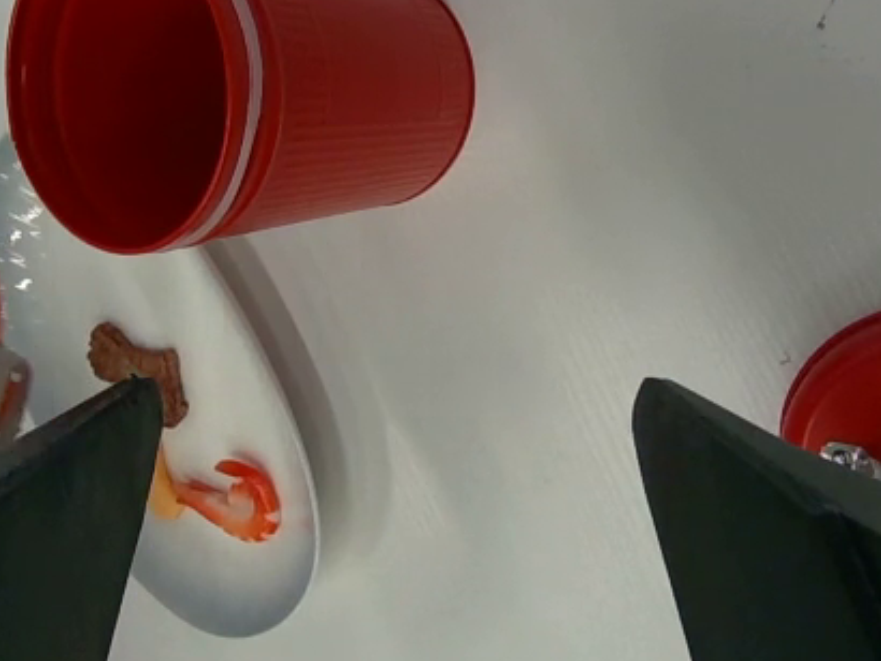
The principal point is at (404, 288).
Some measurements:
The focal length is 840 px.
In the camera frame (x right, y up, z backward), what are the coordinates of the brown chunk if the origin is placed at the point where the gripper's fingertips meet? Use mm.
[-167, -22, -344]

